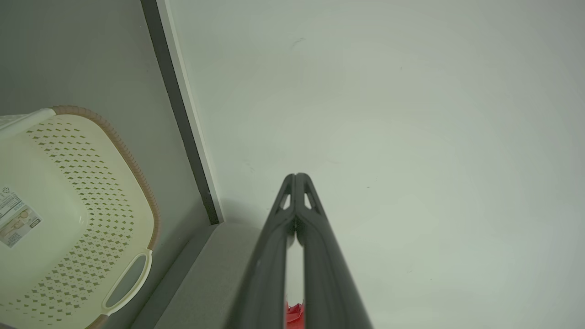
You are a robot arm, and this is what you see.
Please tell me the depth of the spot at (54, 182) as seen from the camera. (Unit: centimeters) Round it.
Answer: 38 cm.
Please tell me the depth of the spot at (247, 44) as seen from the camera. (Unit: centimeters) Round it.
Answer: 50 cm.
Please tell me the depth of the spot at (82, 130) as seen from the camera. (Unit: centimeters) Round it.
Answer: 31 cm.
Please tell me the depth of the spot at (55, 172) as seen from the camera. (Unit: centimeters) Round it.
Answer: 37 cm.
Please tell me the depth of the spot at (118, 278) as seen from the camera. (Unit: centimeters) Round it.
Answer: 36 cm.
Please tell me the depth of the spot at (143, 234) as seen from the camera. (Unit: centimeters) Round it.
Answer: 42 cm.
